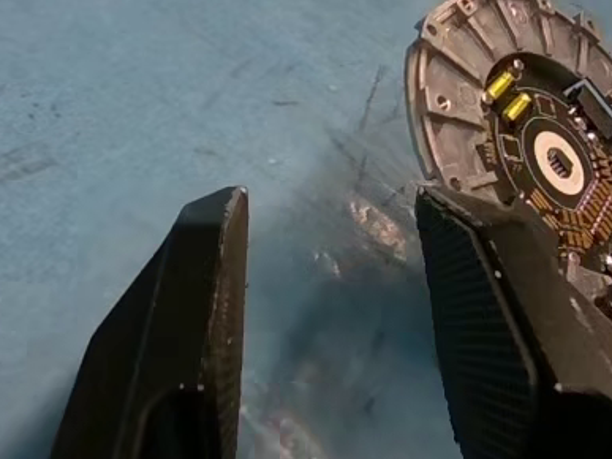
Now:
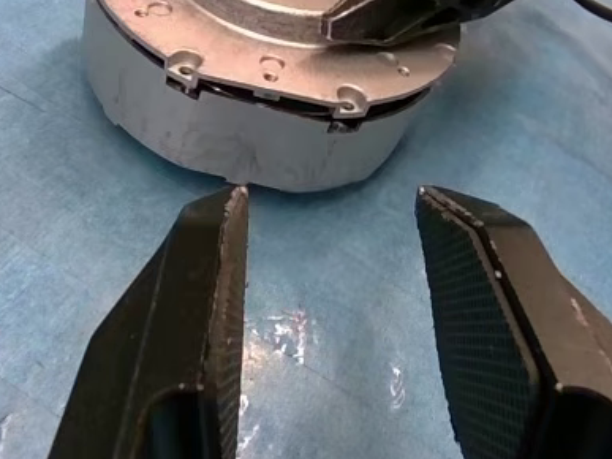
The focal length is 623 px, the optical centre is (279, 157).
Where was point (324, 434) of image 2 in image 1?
out of view
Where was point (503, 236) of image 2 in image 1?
on the gripper
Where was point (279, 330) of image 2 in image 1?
out of view
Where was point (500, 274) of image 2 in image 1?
on the gripper
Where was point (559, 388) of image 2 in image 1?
on the gripper
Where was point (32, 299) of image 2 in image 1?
out of view
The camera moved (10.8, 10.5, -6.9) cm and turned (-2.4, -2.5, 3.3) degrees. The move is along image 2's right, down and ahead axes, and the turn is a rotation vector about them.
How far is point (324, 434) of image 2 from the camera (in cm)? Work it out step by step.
Match in image 1: out of view, so can't triangulate
Depth ≈ 11.9 cm
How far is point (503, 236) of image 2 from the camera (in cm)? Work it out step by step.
Match in image 1: it moves with the camera, so can't triangulate
Depth ≈ 7.4 cm
